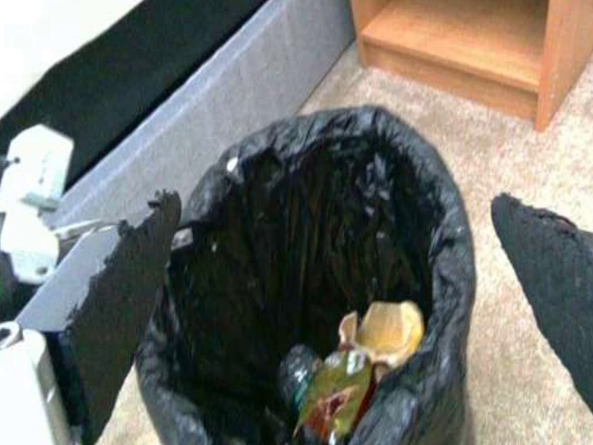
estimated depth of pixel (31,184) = 0.28 meters
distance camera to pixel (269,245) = 0.40 meters
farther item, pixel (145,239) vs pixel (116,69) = pixel (116,69)
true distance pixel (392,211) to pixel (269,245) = 0.13 meters
